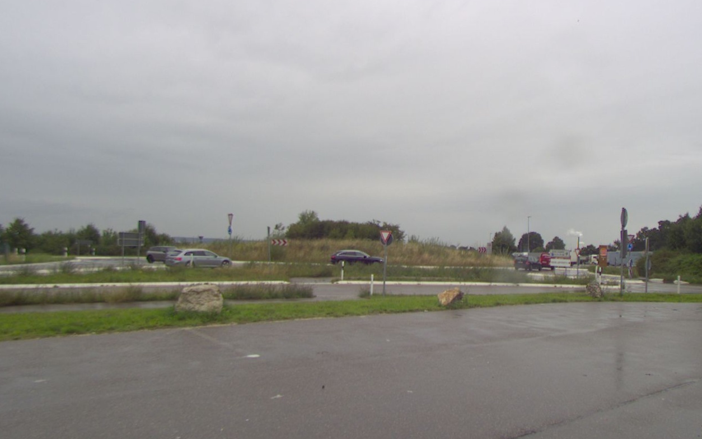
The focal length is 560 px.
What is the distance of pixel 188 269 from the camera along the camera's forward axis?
3534cm

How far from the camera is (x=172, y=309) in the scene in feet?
34.7

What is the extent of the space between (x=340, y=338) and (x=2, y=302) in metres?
16.5

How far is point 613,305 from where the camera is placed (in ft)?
46.5

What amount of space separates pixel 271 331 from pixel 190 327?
1.37 metres

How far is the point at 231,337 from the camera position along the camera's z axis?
335 inches

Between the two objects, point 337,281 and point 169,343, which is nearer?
point 169,343

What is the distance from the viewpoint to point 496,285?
33504 mm

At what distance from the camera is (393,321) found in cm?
1055

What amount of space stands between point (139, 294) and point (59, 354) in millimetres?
16255

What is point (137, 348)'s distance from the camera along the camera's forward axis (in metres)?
7.69

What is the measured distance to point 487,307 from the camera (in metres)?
13.0

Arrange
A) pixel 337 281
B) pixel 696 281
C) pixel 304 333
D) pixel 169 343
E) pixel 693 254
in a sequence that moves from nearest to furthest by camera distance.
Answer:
pixel 169 343 → pixel 304 333 → pixel 337 281 → pixel 696 281 → pixel 693 254

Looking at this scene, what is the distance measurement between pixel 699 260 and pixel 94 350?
5185 cm

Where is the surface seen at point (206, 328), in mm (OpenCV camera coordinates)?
(-2375, 1740, 9391)

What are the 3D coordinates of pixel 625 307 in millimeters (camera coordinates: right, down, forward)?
(7106, 2186, 13759)

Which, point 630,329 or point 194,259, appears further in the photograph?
point 194,259

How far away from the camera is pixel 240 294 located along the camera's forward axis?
2407 cm

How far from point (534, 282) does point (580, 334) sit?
87.5ft

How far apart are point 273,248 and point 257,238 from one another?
31.8 feet

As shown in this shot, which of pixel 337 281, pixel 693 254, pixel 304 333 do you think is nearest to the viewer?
pixel 304 333

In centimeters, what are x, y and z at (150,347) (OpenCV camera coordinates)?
(-271, 168, 776)

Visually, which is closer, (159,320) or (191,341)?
(191,341)
